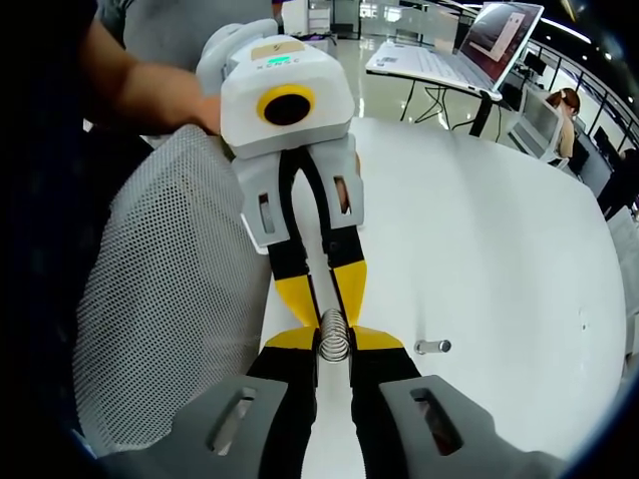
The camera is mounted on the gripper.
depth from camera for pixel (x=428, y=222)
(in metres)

0.26 m

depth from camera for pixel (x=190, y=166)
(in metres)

0.17 m

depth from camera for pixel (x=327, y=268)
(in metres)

0.24 m

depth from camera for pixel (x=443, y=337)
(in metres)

0.19 m

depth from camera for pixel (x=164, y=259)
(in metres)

0.15 m

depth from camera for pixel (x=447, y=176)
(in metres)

0.31 m

